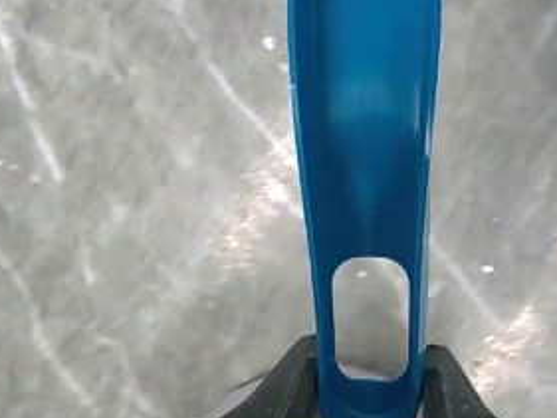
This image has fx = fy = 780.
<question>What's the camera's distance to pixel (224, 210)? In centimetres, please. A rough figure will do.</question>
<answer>Estimated at 32 centimetres.</answer>
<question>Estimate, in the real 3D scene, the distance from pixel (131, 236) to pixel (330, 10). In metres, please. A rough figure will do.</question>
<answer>It comes to 0.23 metres.</answer>
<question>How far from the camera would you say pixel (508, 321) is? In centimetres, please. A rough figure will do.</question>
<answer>Roughly 30 centimetres from the viewpoint.</answer>
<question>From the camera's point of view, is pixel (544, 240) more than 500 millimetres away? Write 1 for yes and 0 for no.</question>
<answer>0</answer>
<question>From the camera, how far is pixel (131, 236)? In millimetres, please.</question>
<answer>Approximately 329 millimetres.</answer>
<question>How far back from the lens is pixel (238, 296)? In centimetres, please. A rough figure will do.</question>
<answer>That's 32 centimetres.</answer>
